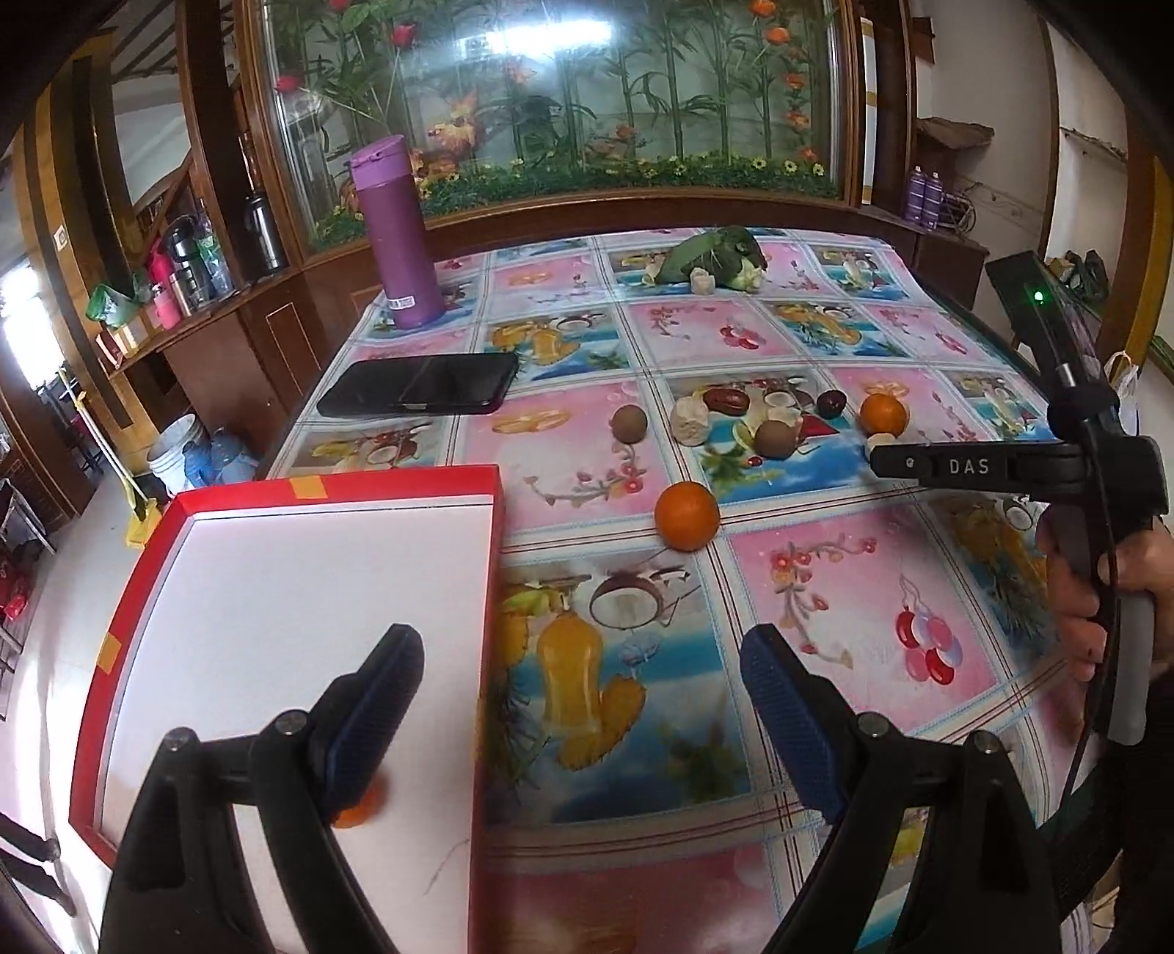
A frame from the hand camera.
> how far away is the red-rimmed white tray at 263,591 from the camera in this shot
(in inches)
Roughly 8.4 in from the viewpoint.
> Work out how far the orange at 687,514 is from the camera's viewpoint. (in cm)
Maybe 20.8 cm.
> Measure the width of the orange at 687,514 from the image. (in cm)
Maybe 3.2 cm.
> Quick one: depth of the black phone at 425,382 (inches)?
Around 13.4 in.
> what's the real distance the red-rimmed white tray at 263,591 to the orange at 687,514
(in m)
Just about 0.241 m.
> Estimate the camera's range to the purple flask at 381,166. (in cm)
Estimated at 31.9 cm.
